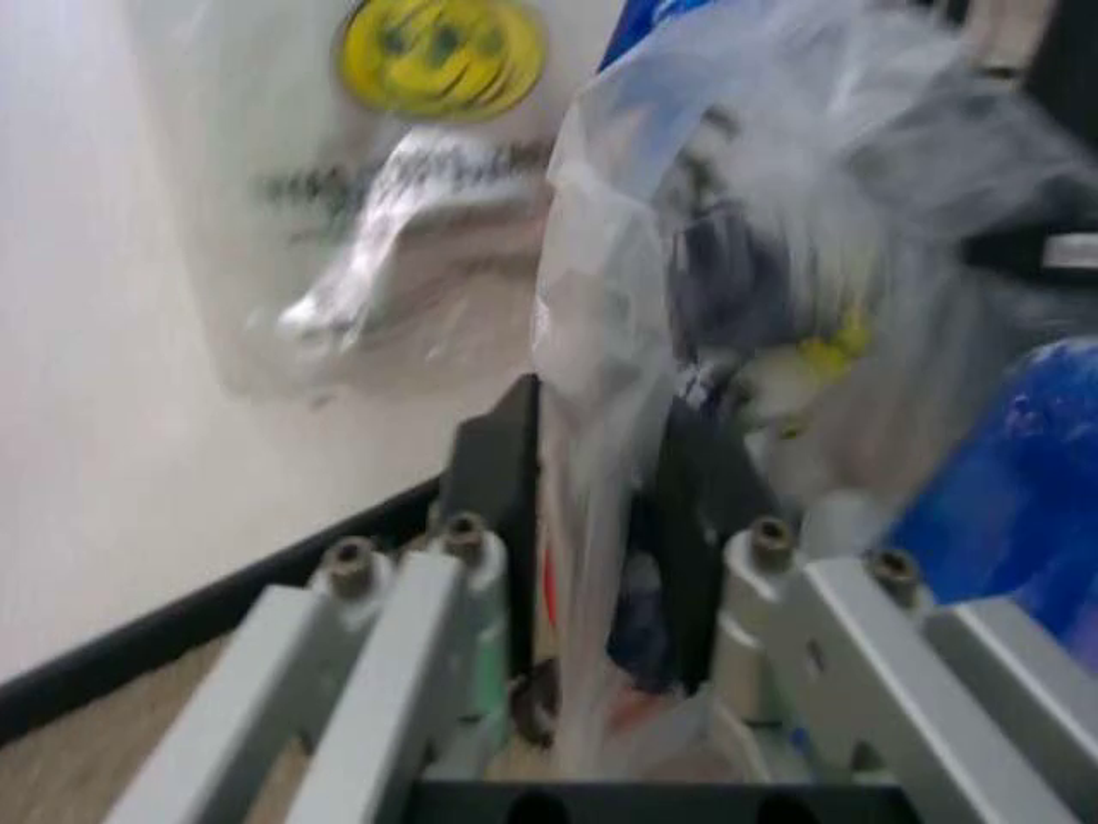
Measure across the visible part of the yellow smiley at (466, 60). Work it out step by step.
Actual span ≈ 13.0 cm
Edges: (338, 60), (542, 60)
Apparent span = 542 − 338 = 204 px
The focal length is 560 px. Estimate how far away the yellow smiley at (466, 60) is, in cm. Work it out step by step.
Depth = focal length × actual span ÷ apparent span = 560 × 13.0 ÷ 204 = 35.7 cm
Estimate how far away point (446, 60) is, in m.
0.360
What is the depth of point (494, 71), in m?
0.365
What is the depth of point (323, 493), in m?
0.521
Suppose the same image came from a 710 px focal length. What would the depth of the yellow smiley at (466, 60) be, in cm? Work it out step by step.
Depth = focal length × actual span ÷ apparent span = 710 × 13.0 ÷ 204 = 45.2 cm
